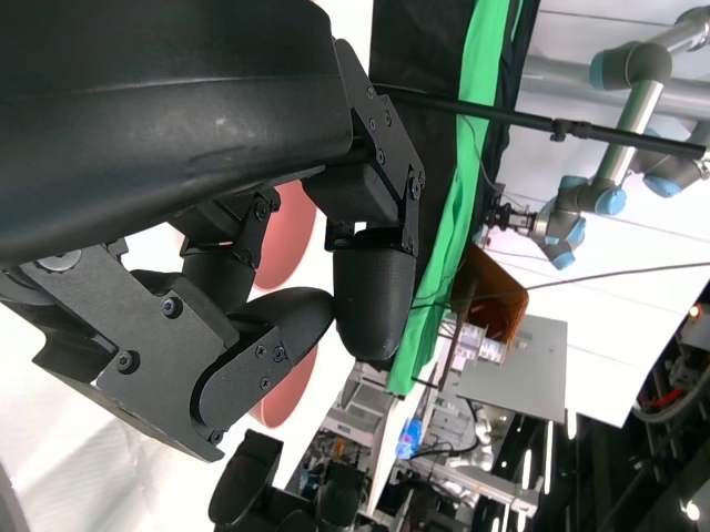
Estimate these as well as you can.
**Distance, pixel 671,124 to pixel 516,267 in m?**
Approx. 0.83 m

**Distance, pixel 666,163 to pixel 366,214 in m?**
Approx. 1.73 m

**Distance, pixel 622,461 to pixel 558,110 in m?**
Approx. 4.49 m

